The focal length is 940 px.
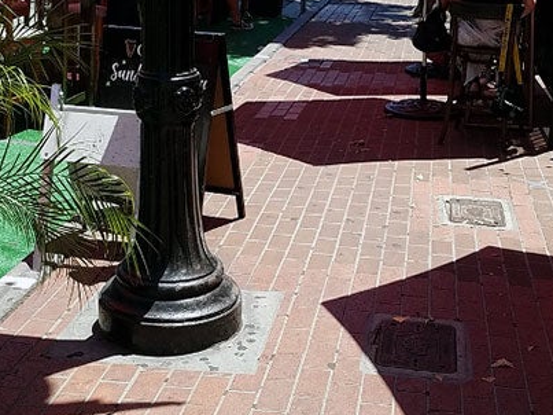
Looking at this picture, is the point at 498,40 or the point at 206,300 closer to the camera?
the point at 206,300

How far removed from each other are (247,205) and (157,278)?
2.02 m

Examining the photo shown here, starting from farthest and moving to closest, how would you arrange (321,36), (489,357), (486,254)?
(321,36), (486,254), (489,357)

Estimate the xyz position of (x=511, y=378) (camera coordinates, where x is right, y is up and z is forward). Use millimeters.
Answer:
(995, -725, 4017)

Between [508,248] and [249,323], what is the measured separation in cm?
183

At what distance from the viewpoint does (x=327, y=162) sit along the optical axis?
719 centimetres

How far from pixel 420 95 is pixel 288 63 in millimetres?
2566

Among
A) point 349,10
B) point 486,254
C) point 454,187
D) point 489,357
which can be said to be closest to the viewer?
point 489,357

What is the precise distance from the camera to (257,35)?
12.9 metres

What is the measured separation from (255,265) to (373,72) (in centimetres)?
585

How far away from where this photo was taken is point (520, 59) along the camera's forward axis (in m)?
7.93

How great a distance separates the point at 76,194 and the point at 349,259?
225cm

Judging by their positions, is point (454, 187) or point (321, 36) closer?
point (454, 187)

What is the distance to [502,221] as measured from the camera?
19.5 ft

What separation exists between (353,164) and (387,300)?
8.23 ft

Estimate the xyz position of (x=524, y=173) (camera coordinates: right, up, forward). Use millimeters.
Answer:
(1833, 249, 6977)

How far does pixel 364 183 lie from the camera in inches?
263

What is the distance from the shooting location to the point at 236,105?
8877 millimetres

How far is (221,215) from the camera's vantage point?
601 centimetres

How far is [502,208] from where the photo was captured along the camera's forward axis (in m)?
6.21

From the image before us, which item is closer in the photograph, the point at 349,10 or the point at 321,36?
the point at 321,36

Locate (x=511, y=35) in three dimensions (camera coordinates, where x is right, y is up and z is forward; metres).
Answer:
(1.83, 1.34, 7.35)

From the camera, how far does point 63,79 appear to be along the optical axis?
12.6ft
